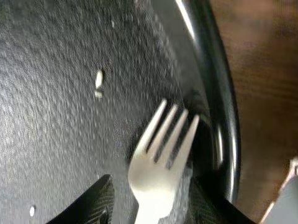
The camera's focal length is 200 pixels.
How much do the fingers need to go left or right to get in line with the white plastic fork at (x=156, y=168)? right 0.1 inches
